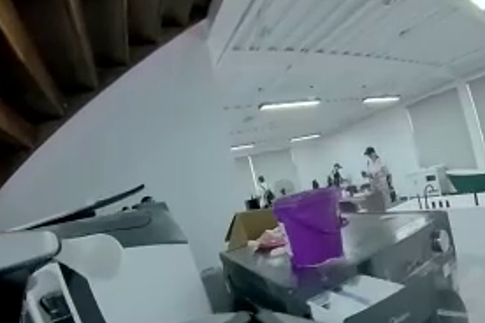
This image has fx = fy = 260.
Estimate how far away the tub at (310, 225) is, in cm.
59.8
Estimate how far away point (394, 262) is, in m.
0.574
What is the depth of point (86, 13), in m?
1.042
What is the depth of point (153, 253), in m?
0.519
